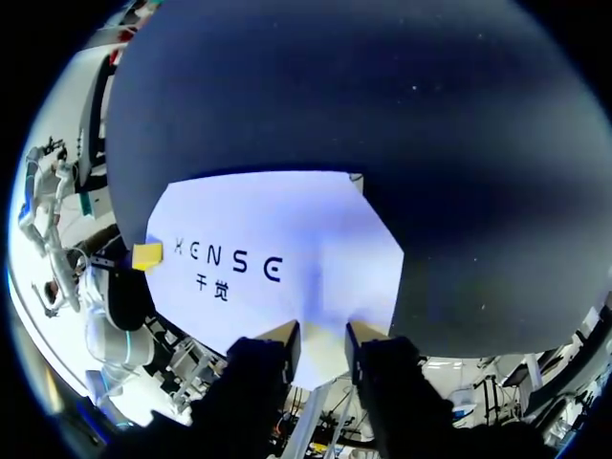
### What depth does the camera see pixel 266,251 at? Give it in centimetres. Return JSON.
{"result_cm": 12.1}

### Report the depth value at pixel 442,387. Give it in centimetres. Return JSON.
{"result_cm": 137.9}

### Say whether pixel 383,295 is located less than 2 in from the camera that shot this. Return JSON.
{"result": false}

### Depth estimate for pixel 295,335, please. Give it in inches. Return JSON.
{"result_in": 3.6}

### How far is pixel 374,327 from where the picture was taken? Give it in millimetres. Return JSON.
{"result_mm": 108}

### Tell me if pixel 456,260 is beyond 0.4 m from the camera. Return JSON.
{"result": false}

